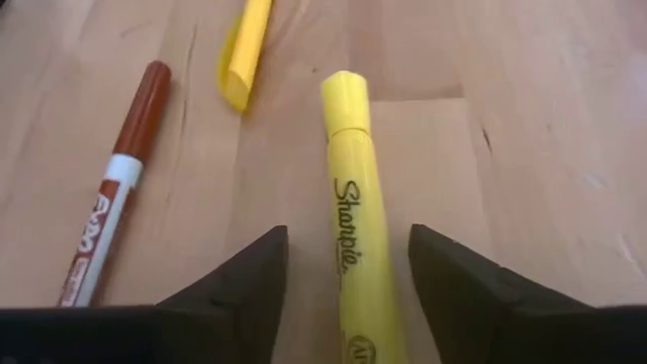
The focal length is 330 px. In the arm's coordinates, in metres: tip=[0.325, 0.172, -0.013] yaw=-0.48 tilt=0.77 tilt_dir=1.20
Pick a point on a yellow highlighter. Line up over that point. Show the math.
Yellow highlighter: pixel (353, 211)
Spot straight below the gripper: (352, 239)
Offset right in the picture ~ 0.001 m
Offset up in the picture ~ 0.005 m
Picture right, in the arm's axes = (cos(yaw), sin(yaw)) = (cos(-0.48), sin(-0.48)) = (0.887, -0.462)
Picture up, in the arm's axes = (-sin(yaw), cos(yaw)) = (0.462, 0.887)
Move = offset right * picture right + offset up * picture up = 0.001 * (0.887, -0.462) + 0.005 * (0.462, 0.887) = (0.003, 0.004) m
Target = tip + move = (0.325, 0.172) + (0.003, 0.004) = (0.328, 0.176) m
Distance to move = sqrt(0.003**2 + 0.004**2) = 0.005 m
Lined up to begin with (within 0.02 m)? 0.005 < 0.02, so yes
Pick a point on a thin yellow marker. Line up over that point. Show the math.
Thin yellow marker: pixel (246, 51)
Spot straight below the gripper: (352, 239)
Offset right in the picture ~ -0.042 m
Offset up in the picture ~ 0.080 m
Picture right, in the arm's axes = (cos(yaw), sin(yaw)) = (cos(-0.48), sin(-0.48)) = (0.887, -0.462)
Picture up, in the arm's axes = (-sin(yaw), cos(yaw)) = (0.462, 0.887)
Move = offset right * picture right + offset up * picture up = -0.042 * (0.887, -0.462) + 0.080 * (0.462, 0.887) = (0.000, 0.090) m
Target = tip + move = (0.325, 0.172) + (0.000, 0.090) = (0.325, 0.262) m
Distance to move = sqrt(0.000**2 + 0.090**2) = 0.090 m
Lined up to begin with (within 0.02 m)? 0.090 >= 0.02, so no
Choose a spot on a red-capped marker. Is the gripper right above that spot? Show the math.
Red-capped marker: pixel (115, 187)
Spot straight below the gripper: (352, 239)
Offset right in the picture ~ -0.084 m
Offset up in the picture ~ 0.019 m
Picture right, in the arm's axes = (cos(yaw), sin(yaw)) = (cos(-0.48), sin(-0.48)) = (0.887, -0.462)
Picture up, in the arm's axes = (-sin(yaw), cos(yaw)) = (0.462, 0.887)
Move = offset right * picture right + offset up * picture up = -0.084 * (0.887, -0.462) + 0.019 * (0.462, 0.887) = (-0.066, 0.056) m
Target = tip + move = (0.325, 0.172) + (-0.066, 0.056) = (0.259, 0.228) m
Distance to move = sqrt((-0.066)**2 + 0.056**2) = 0.087 m
Lined up (within 0.02 m)? 0.087 >= 0.02, so no
